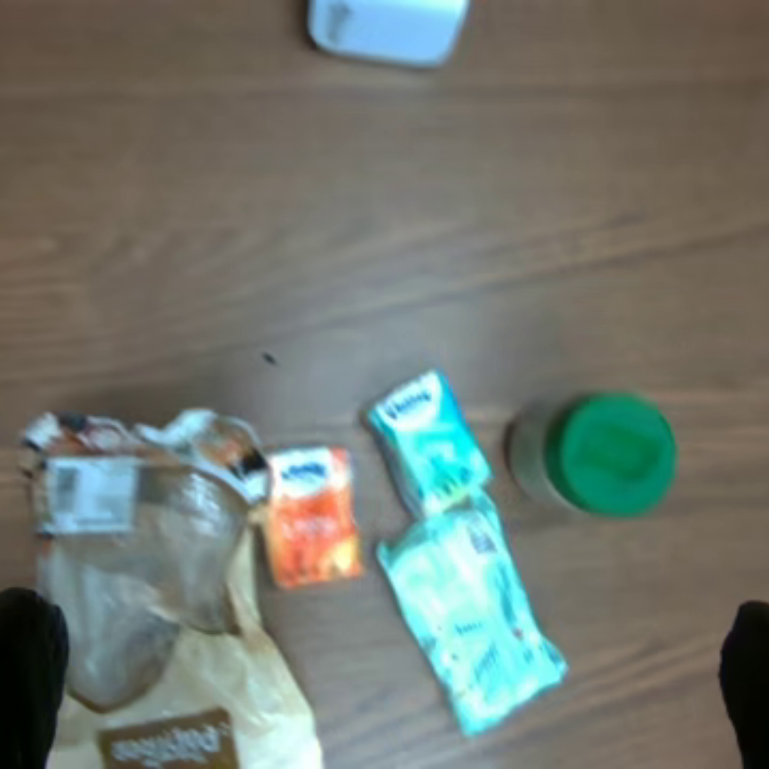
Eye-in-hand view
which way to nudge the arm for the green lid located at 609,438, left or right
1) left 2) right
2) right
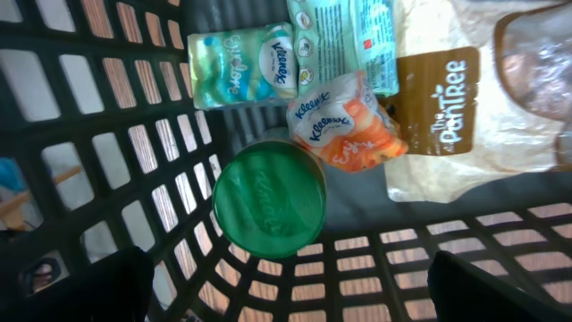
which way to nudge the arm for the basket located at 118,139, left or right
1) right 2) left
2) left
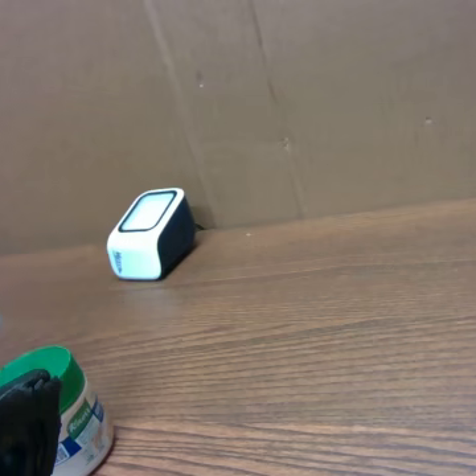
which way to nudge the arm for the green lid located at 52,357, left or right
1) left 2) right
1) left
